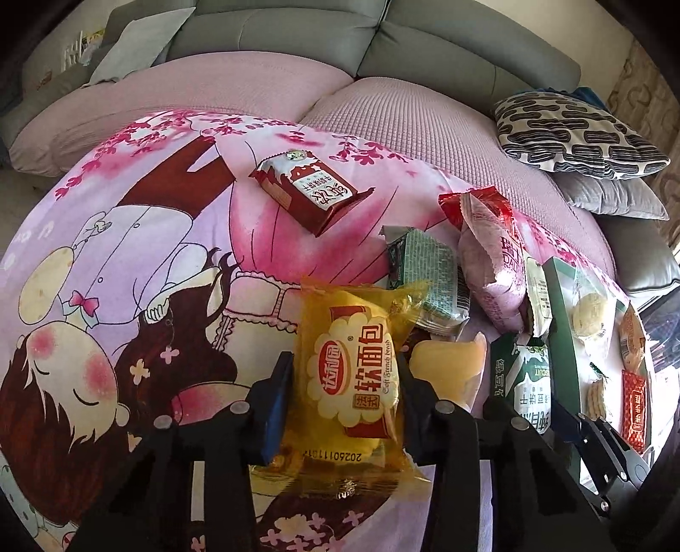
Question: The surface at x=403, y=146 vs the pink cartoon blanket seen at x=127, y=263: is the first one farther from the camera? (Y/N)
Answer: Y

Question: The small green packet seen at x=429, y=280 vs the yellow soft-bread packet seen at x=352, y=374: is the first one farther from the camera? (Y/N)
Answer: Y

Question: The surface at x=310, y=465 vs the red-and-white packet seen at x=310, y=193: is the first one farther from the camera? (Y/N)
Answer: N

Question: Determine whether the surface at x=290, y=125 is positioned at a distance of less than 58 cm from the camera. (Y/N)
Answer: Y

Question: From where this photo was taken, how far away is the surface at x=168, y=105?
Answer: approx. 28.7 cm

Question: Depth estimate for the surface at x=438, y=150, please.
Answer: approx. 30.7 cm

